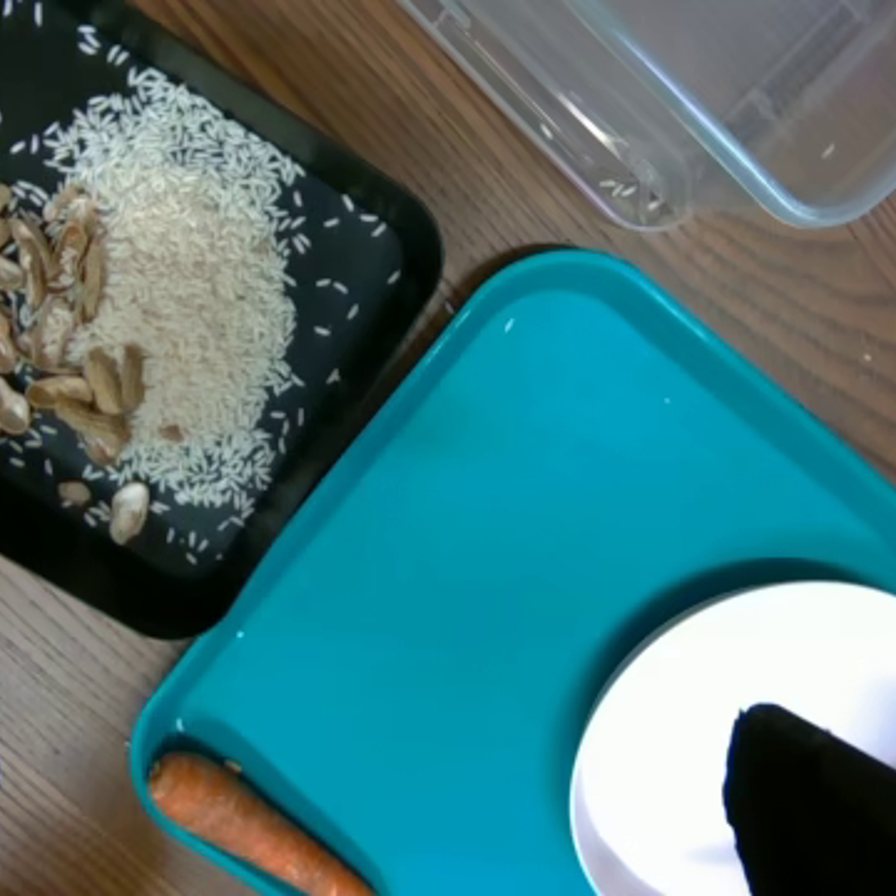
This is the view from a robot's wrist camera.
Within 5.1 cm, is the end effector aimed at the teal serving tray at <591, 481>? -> no
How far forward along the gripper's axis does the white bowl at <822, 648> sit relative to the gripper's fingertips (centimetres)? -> 20 cm
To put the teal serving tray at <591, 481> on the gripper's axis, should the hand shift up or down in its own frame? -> down
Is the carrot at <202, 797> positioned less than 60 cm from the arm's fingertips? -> yes
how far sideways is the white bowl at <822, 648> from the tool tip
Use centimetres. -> 20 cm to the right
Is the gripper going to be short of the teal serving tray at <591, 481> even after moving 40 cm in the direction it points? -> no
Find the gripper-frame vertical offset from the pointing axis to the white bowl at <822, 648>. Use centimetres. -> 16 cm down
